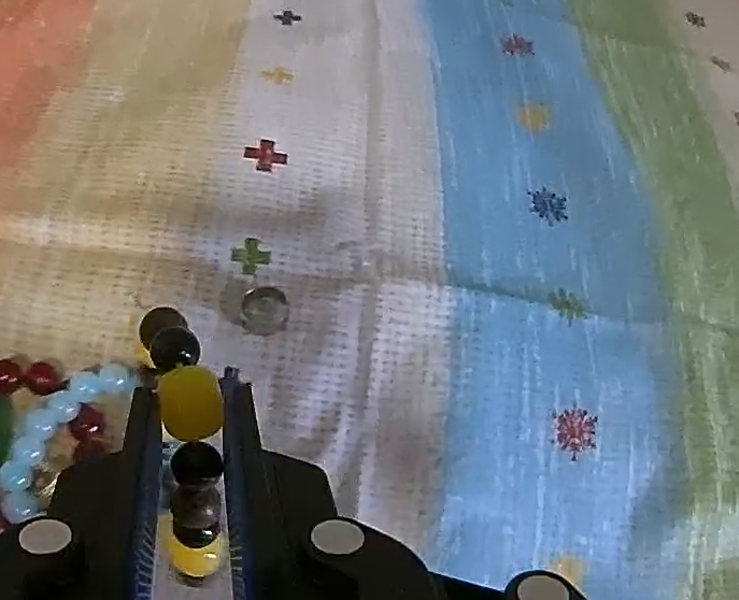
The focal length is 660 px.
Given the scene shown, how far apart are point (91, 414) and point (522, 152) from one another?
0.808 feet

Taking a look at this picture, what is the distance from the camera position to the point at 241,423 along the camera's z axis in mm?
107

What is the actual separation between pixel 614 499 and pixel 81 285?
23.9cm

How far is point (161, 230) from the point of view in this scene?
27.4 cm

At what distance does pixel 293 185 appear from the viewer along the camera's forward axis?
0.298 metres

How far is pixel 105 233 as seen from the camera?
0.268 meters

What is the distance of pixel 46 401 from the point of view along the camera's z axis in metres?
0.227

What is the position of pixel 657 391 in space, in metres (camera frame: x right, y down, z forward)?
(0.134, 0.042, 0.281)

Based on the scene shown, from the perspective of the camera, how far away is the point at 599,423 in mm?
268

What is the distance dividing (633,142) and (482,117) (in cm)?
9.9

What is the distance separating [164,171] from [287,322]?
9.6 centimetres

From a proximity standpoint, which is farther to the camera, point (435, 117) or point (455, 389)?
point (435, 117)

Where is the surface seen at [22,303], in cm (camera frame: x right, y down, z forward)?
(-14.2, 0.3, 24.5)

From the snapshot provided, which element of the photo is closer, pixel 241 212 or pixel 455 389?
pixel 455 389

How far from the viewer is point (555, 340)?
0.929 feet

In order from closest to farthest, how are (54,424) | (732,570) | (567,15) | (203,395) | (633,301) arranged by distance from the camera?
(203,395), (54,424), (732,570), (633,301), (567,15)

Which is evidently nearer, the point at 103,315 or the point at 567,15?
the point at 103,315

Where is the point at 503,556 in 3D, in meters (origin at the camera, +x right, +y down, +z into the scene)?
(0.054, 0.095, 0.232)

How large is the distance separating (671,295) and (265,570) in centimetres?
29.1

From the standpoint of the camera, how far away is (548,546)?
237 millimetres

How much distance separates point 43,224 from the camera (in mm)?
265

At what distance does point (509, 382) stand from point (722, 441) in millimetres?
116

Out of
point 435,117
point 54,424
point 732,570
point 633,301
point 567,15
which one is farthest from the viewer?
point 567,15
